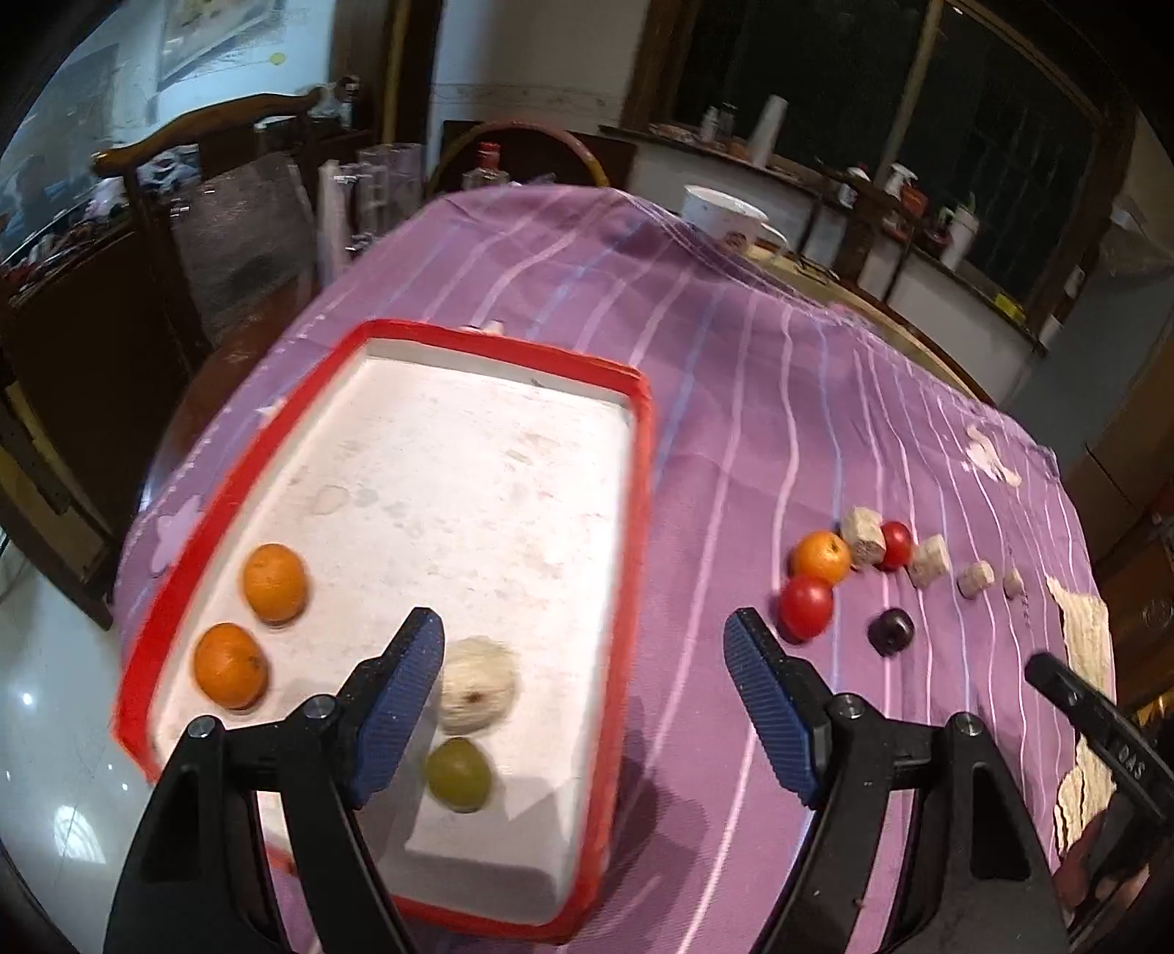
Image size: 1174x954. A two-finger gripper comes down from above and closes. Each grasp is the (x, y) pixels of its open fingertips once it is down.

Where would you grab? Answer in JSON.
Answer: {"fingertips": [[400, 826], [519, 721]]}

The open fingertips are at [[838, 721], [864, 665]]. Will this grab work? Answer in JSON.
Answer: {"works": false, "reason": "misses"}

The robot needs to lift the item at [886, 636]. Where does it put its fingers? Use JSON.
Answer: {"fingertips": [[863, 609], [911, 656]]}

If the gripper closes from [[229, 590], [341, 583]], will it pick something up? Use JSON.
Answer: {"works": true}

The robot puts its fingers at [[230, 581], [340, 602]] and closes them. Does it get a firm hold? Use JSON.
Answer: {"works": true}

